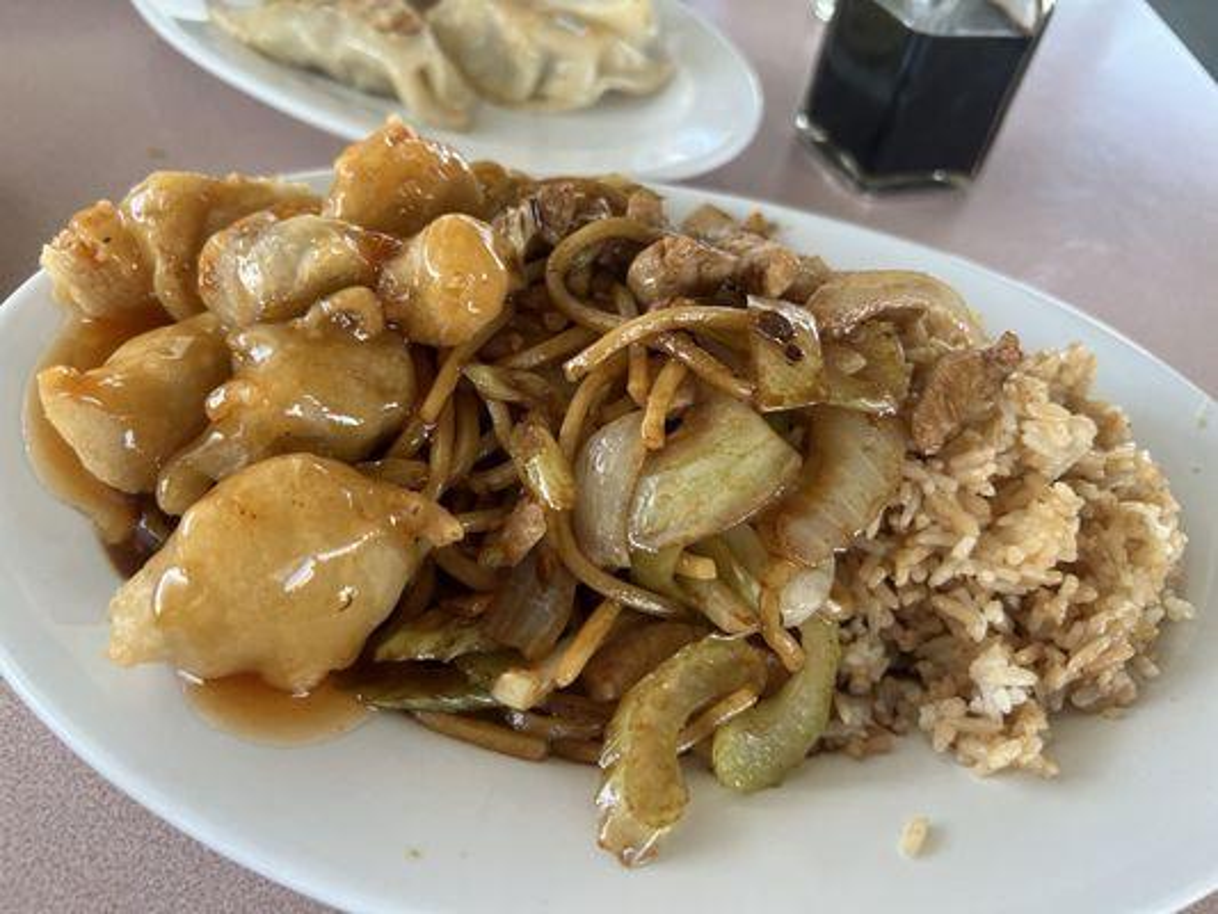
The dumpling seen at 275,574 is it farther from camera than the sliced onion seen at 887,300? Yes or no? no
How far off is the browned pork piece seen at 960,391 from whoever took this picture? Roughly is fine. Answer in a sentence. The z-distance from the camera to the browned pork piece seen at 960,391 is 18 in.
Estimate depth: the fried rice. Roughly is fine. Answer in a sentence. The distance between the lens and the fried rice is 17 in.
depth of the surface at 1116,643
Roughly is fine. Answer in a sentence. Relative to the camera, the surface at 1116,643 sits at a depth of 17 in.
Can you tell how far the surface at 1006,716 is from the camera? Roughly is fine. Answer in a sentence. The surface at 1006,716 lies at roughly 17 in from the camera.
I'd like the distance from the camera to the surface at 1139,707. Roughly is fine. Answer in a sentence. The surface at 1139,707 has a depth from the camera of 17 in.
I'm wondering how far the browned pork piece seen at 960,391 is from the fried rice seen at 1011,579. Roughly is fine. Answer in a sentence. Taking depth into account, the fried rice seen at 1011,579 and the browned pork piece seen at 960,391 are 2 in apart.
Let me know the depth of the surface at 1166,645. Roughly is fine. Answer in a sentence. The surface at 1166,645 has a depth from the camera of 18 in.
